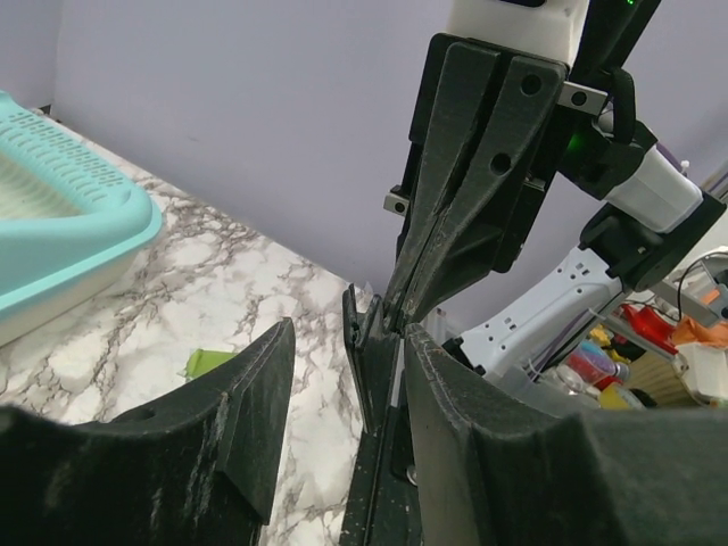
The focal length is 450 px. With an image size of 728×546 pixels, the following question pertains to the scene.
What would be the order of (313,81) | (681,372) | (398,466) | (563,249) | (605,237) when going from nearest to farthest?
(605,237), (398,466), (313,81), (563,249), (681,372)

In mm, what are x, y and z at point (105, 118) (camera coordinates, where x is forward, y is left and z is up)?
(801, 476, 290)

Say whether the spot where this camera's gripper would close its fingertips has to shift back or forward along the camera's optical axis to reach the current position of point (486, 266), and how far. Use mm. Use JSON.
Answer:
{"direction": "forward", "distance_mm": 79}

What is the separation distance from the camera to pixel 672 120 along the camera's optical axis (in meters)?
0.639

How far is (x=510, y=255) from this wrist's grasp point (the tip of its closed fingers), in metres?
0.118

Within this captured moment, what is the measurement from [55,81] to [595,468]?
39.63 inches

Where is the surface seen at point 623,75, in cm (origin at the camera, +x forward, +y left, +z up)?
(26.6, -15.5, 12.2)

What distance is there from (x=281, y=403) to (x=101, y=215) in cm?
43.4

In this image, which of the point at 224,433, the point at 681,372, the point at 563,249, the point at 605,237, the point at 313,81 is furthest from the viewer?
the point at 681,372

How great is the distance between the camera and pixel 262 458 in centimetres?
10.9

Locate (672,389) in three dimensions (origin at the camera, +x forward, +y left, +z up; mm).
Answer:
(2384, -1654, -601)

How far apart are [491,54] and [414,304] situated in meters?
0.106

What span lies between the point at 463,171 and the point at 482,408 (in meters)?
0.134

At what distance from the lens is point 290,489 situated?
0.477 metres

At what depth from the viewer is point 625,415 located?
34 millimetres

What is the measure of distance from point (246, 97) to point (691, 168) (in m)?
0.709

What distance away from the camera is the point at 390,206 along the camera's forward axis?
25.3 centimetres

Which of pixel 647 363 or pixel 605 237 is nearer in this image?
pixel 605 237

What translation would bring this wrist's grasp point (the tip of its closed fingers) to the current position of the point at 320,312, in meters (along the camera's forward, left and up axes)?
(0.577, 0.070, -0.036)

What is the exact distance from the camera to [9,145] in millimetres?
524

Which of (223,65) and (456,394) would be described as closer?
(456,394)

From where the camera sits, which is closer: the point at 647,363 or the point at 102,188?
the point at 102,188

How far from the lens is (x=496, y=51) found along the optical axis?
0.594 ft

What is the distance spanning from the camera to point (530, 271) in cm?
82.2

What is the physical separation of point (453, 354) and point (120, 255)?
0.407 m

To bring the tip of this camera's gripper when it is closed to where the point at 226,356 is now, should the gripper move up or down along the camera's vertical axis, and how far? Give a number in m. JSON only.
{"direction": "down", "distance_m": 0.041}

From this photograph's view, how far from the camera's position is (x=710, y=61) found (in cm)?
59.7
